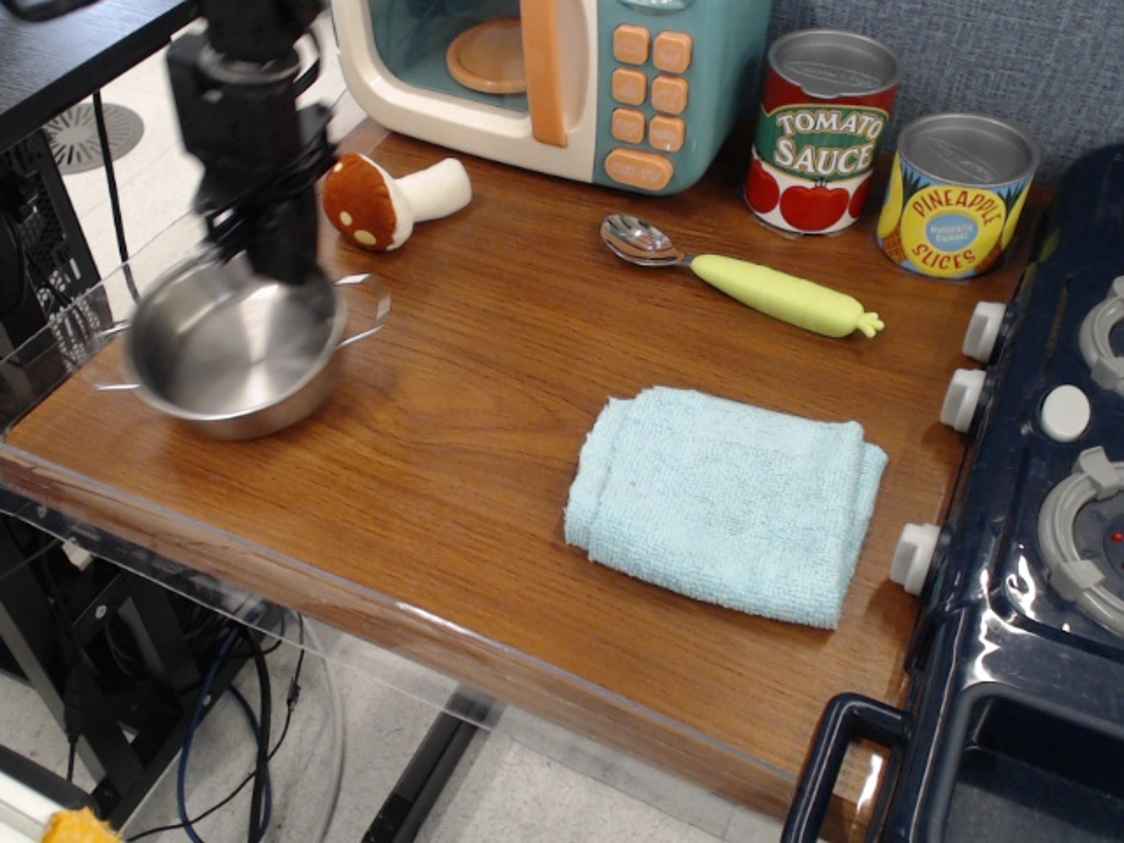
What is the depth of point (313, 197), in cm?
49.1
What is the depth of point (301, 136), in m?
0.471
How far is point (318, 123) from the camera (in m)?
0.488
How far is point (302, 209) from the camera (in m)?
0.495
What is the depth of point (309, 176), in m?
0.486
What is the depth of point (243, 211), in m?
0.467
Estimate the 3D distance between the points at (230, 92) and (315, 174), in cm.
5.8
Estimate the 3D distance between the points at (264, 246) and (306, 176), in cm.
3.9
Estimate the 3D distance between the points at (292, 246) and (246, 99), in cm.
7.2
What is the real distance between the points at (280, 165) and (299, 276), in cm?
6.0
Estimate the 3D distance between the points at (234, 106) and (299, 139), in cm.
3.4
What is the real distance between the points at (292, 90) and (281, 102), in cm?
0.9
